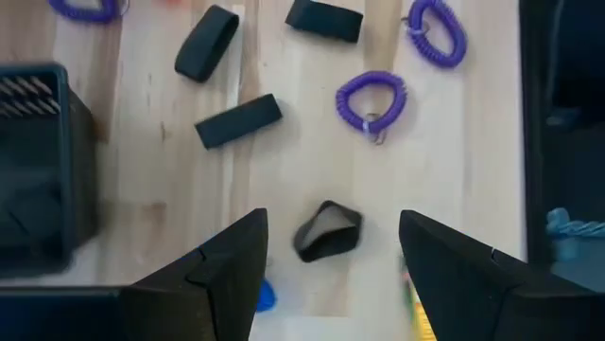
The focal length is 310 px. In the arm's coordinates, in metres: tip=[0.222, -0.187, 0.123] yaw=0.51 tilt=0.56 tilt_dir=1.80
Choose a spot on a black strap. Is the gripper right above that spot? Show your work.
Black strap: pixel (337, 242)
Spot straight below the gripper: (292, 229)
Gap right in the picture ≈ 0.028 m
Gap up in the picture ≈ -0.009 m
Picture right, in the arm's axes = (cos(yaw), sin(yaw)) = (cos(0.51), sin(0.51)) = (0.873, 0.488)
Picture up, in the arm's axes = (-sin(yaw), cos(yaw)) = (-0.488, 0.873)
Move = gap right · picture right + gap up · picture up = 0.028 · (0.873, 0.488) + (-0.009) · (-0.488, 0.873) = (0.029, 0.006) m
Target = tip + move = (0.222, -0.187) + (0.029, 0.006) = (0.251, -0.181) m
Distance to move = √(0.029² + 0.006²) = 0.030 m
Lined up (within 0.02 m)? 0.030 ≥ 0.02, so no
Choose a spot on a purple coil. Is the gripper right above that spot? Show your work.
Purple coil: pixel (374, 77)
Spot straight below the gripper: (292, 229)
Gap right in the picture ≈ 0.059 m
Gap up in the picture ≈ 0.112 m
Picture right, in the arm's axes = (cos(yaw), sin(yaw)) = (cos(0.51), sin(0.51)) = (0.873, 0.488)
Picture up, in the arm's axes = (-sin(yaw), cos(yaw)) = (-0.488, 0.873)
Move = gap right · picture right + gap up · picture up = 0.059 · (0.873, 0.488) + 0.112 · (-0.488, 0.873) = (-0.003, 0.127) m
Target = tip + move = (0.222, -0.187) + (-0.003, 0.127) = (0.219, -0.060) m
Distance to move = √((-0.003)² + 0.127²) = 0.127 m
Lined up (within 0.02 m)? 0.127 ≥ 0.02, so no
